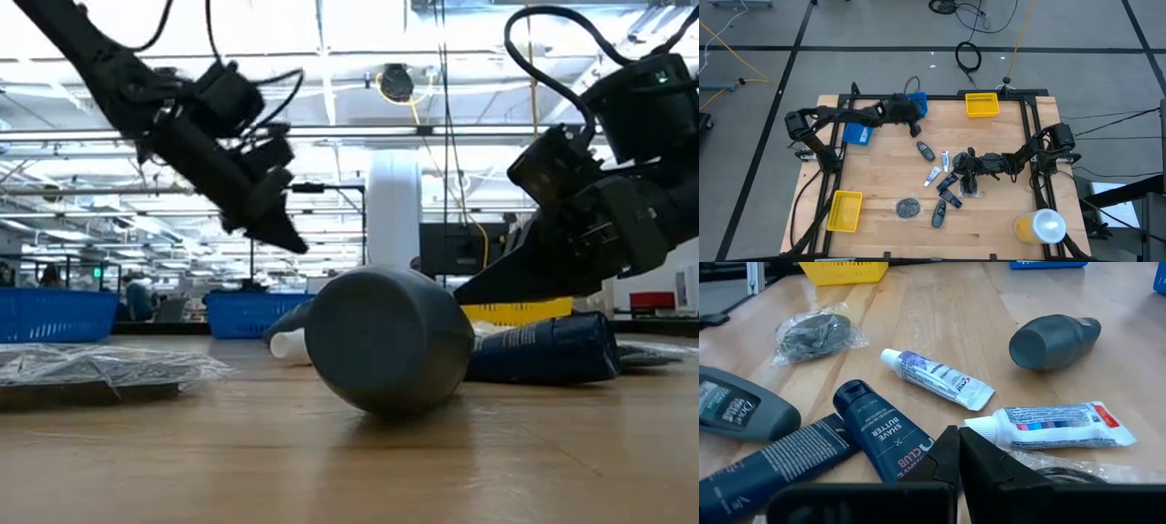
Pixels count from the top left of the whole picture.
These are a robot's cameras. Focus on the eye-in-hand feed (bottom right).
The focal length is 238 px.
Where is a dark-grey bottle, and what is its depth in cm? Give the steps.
Location: (1052, 341)
Opposite edges: (1055, 314), (1055, 369)
Size in the image = 369 - 314 = 55 px
Physical size ≈ 4.3 cm
Depth = focal length × physical size / size in the image = 238 × 4.3 / 55 = 18.6 cm
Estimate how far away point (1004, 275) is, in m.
0.408
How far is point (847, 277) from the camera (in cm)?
42.2
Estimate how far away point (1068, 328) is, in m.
0.183
